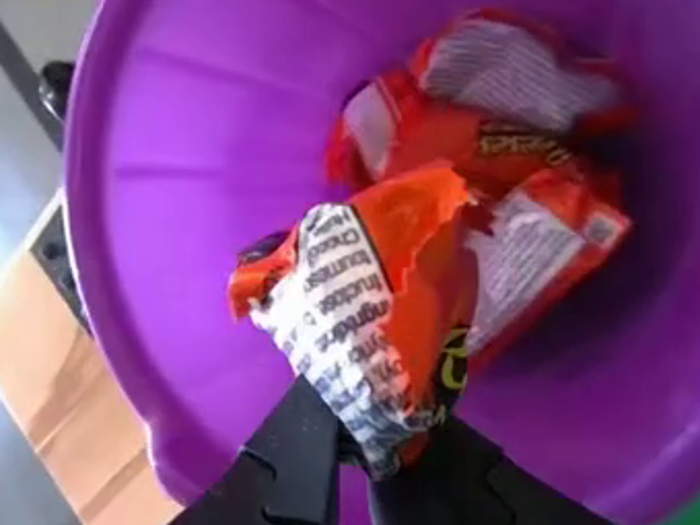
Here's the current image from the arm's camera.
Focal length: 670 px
Estimate the distance between the camera and the purple bowl @ column 243, row 29. Answer: Somewhere near 192 mm.
Camera distance of the orange candy @ column 373, row 307? Answer: Close to 80 mm.
In this image, is the surface at column 136, row 143 over 350 mm away from the camera? Answer: No.
How far back from the lens is the surface at column 264, row 381? Answer: Roughly 199 mm.
